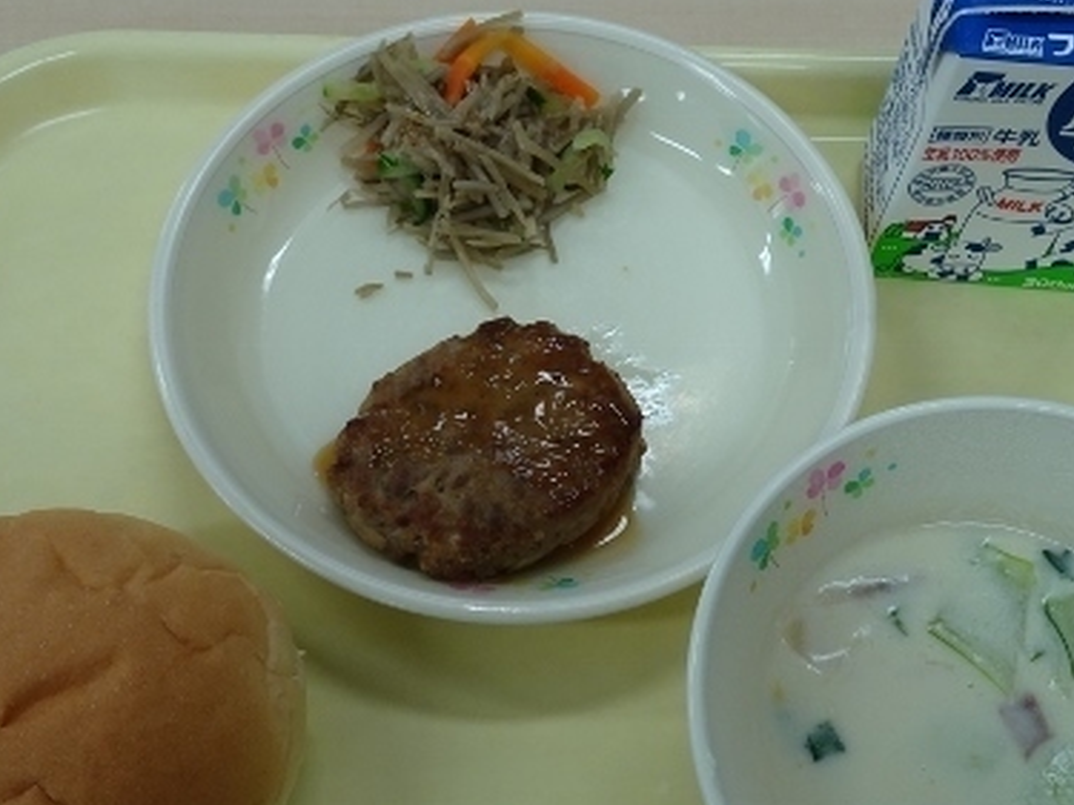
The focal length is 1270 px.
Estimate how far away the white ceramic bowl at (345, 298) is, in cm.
31.6
